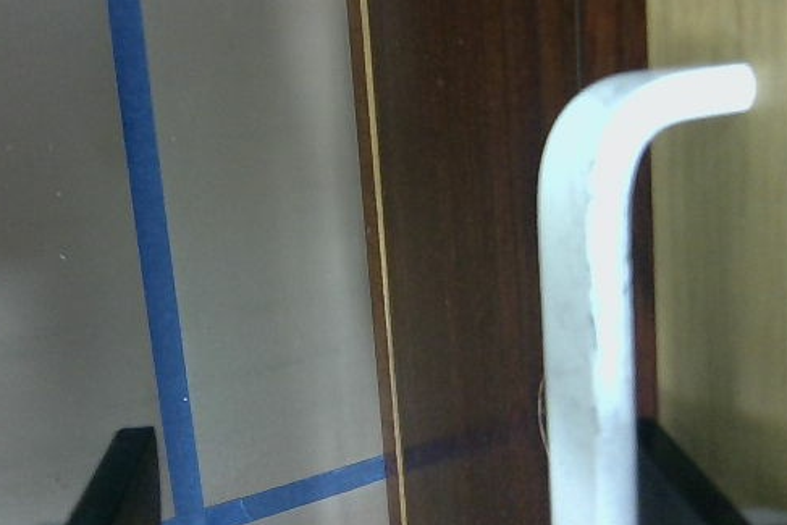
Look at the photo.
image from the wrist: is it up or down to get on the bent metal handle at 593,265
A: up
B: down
A

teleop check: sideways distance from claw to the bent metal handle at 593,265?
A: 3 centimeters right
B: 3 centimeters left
A

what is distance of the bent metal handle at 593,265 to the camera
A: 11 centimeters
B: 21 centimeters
A

